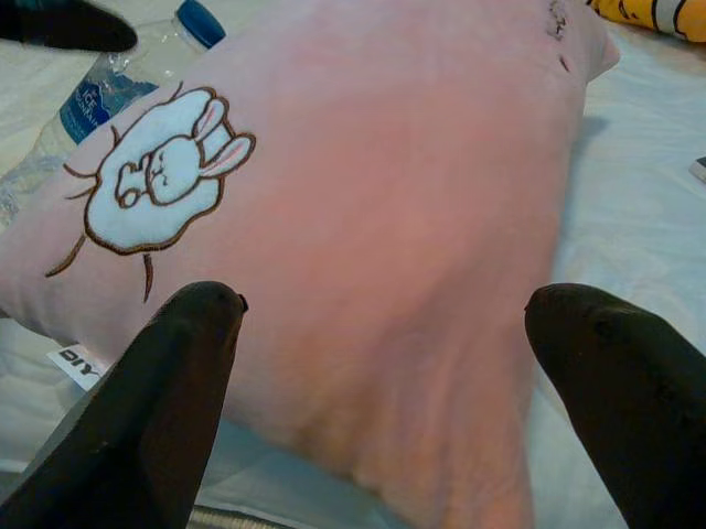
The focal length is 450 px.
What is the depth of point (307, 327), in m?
0.149
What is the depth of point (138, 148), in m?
0.193
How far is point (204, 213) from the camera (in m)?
0.168
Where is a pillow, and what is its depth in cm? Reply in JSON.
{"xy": [356, 164], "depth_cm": 17.0}
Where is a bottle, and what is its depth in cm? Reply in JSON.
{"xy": [118, 77], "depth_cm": 25.7}
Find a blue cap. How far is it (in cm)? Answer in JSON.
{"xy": [196, 19], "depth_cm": 25.5}
